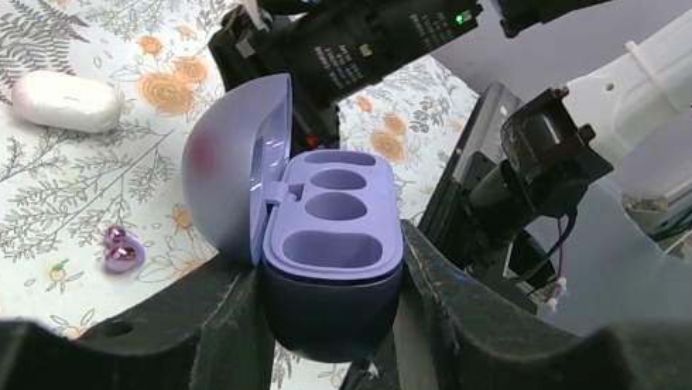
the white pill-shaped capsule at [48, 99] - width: 1.4 inches.
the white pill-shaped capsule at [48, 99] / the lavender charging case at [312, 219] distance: 12.2 inches.
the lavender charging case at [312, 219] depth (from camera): 4.5 inches.
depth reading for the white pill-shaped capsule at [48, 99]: 14.0 inches.
